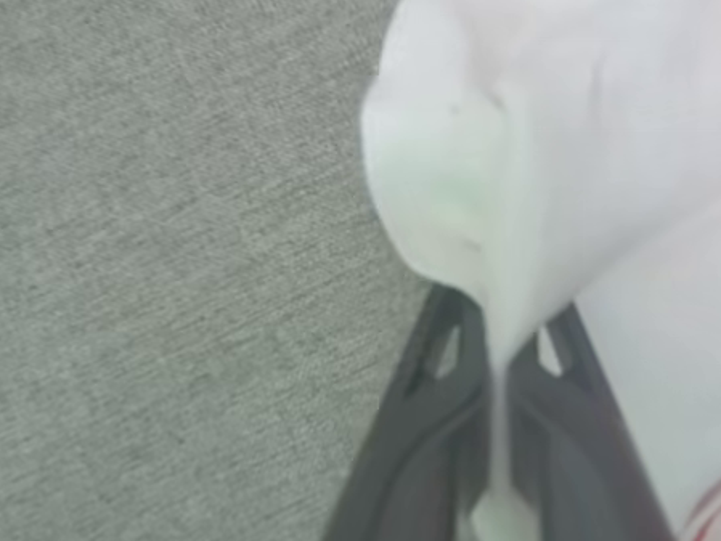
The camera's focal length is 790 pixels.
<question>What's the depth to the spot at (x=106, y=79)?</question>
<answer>Its depth is about 0.172 m.</answer>
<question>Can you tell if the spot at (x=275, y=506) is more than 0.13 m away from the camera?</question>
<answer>yes</answer>
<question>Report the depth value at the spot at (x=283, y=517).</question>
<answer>Its depth is about 0.163 m.</answer>
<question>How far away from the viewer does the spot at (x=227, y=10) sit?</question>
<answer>Close to 0.167 m.</answer>
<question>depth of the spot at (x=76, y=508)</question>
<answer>Estimated at 0.171 m.</answer>
